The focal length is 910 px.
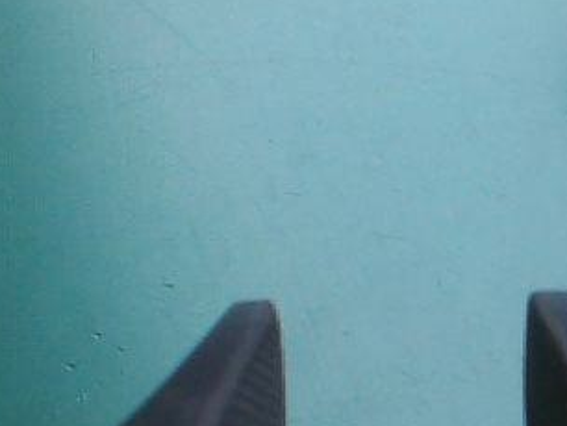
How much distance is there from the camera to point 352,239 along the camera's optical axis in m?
0.36

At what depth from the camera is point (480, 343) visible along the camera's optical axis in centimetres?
34.0

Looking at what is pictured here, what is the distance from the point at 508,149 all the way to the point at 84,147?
0.17 m

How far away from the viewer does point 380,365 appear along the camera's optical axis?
33.7 centimetres

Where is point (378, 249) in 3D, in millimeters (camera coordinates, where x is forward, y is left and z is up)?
(360, -37, -14)

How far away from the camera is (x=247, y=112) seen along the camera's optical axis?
393 millimetres

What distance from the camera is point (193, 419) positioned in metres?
0.09

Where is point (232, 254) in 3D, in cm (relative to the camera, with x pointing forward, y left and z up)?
(35.9, 1.9, -1.6)

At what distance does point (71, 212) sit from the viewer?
368 millimetres

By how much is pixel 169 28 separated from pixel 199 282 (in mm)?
126

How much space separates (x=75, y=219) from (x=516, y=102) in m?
0.19

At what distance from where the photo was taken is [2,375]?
33.6 cm

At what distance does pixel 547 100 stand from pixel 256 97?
0.422ft

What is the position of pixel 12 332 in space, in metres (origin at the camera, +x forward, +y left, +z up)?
(0.344, 0.094, -0.041)

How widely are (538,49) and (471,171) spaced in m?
0.08

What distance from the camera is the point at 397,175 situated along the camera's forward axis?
1.237 feet

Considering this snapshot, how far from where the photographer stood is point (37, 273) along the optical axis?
0.35m
